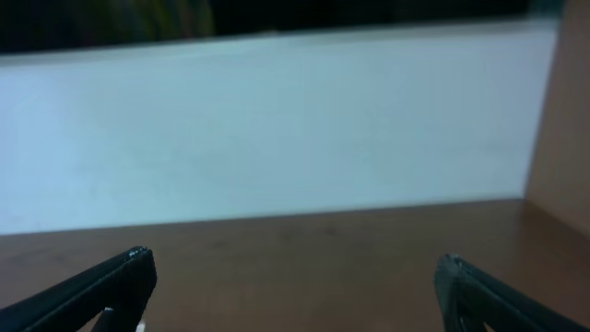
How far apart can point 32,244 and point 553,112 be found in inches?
43.61

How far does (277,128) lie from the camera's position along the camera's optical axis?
59.6cm

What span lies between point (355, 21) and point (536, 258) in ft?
1.702

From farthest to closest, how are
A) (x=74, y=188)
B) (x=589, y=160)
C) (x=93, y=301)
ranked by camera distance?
(x=74, y=188)
(x=589, y=160)
(x=93, y=301)

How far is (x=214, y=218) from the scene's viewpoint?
0.660m

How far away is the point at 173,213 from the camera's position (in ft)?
2.146

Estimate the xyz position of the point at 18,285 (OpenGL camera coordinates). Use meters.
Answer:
(-0.477, -0.211, -0.518)

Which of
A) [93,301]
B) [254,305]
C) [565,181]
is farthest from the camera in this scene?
[565,181]

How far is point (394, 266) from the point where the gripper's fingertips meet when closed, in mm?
446

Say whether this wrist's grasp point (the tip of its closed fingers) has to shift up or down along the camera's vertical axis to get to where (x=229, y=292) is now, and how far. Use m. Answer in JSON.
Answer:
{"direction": "down", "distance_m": 0.163}

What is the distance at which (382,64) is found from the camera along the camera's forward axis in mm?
561

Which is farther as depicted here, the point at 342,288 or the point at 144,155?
the point at 144,155

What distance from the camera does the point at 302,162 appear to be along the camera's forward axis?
2.039ft

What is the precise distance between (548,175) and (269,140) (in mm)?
567

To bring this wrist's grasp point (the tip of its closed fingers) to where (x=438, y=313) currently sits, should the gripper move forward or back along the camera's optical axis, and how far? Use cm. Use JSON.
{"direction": "forward", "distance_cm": 30.0}

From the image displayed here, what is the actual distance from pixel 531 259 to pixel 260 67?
0.560 m

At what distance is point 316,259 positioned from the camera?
0.520 m

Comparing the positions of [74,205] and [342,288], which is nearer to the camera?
[342,288]

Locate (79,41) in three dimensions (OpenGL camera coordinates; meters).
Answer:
(-0.415, 0.241, -0.577)

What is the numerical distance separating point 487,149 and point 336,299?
0.454 m

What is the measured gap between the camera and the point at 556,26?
0.551 meters

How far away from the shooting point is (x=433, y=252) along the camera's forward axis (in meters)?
0.511

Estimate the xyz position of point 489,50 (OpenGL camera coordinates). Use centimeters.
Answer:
(37.0, 21.5, -55.7)

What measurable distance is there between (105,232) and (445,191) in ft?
2.487

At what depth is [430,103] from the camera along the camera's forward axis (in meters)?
0.587

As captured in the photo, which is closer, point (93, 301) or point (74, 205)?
point (93, 301)

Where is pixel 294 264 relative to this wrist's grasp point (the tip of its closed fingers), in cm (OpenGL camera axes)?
(0.4, -13.5, -41.7)
